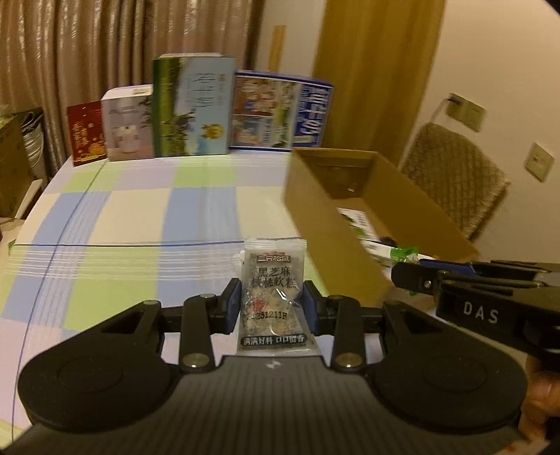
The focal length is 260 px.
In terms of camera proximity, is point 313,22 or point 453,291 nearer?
point 453,291

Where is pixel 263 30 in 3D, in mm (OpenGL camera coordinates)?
(-52, 1041, -1138)

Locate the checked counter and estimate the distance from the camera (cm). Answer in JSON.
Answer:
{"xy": [140, 217], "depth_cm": 46.9}

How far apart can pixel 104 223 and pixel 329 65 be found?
2.511ft

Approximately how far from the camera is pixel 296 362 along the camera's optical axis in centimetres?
6.1

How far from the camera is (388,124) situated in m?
0.917

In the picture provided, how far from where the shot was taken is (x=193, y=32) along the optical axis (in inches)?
43.42

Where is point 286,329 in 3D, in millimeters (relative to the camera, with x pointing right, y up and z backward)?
(7, -54, -125)

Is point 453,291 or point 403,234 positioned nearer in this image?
point 453,291

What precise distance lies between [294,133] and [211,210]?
0.375 metres

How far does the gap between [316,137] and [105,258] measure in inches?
25.55

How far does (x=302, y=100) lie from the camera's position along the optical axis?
67.7cm

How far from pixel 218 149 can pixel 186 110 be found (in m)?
0.145

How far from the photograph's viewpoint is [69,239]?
0.389 metres

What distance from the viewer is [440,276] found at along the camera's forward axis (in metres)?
0.127

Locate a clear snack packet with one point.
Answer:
(273, 298)

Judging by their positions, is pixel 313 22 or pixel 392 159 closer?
pixel 313 22

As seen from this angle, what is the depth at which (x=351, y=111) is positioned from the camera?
2.761 ft

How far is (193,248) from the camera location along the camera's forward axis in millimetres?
435
